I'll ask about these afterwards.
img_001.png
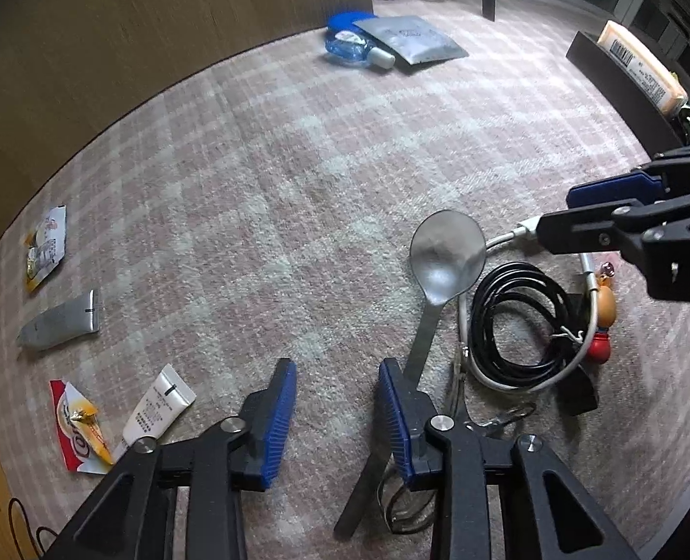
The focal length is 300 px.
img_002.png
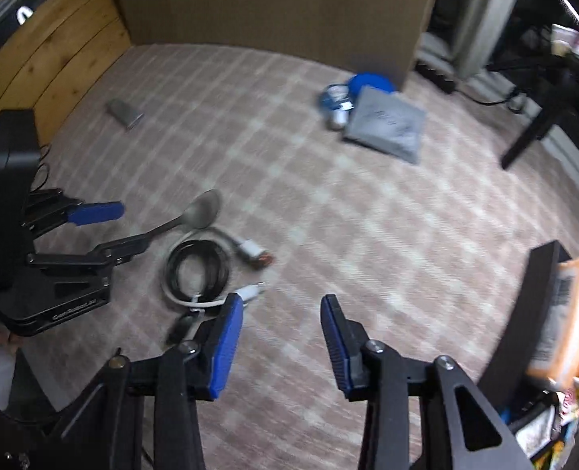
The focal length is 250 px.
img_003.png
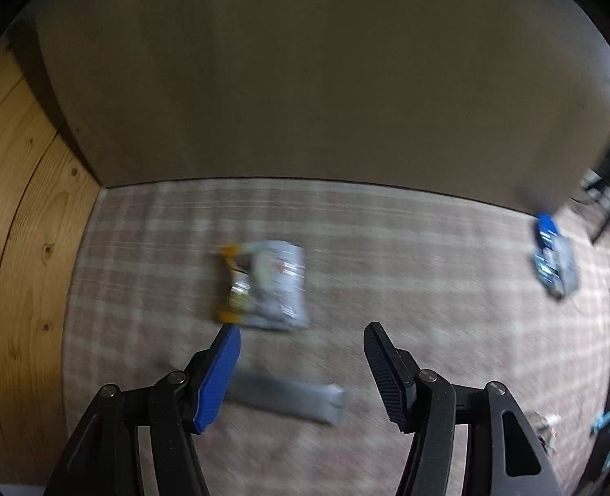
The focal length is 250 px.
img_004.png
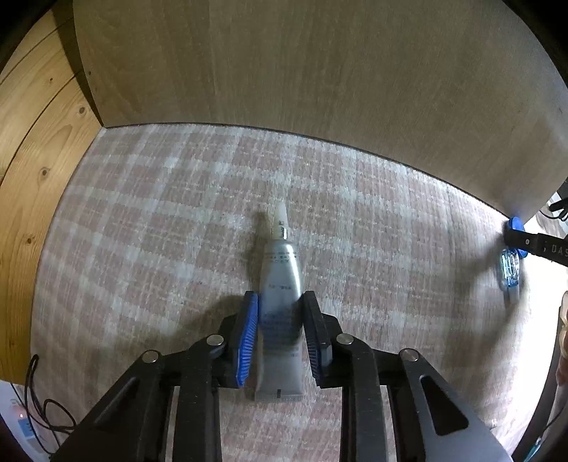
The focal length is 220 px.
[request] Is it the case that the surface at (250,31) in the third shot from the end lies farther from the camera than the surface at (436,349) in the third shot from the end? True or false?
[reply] true
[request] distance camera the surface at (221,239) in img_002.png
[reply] roughly 184 millimeters
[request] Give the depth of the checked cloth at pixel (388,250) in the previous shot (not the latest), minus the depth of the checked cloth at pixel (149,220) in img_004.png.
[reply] 33 millimeters
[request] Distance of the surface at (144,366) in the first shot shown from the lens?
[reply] roughly 102 millimeters
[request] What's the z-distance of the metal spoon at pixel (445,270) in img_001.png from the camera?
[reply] roughly 106 millimeters
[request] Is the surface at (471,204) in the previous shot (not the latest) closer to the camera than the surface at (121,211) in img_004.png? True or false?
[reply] false
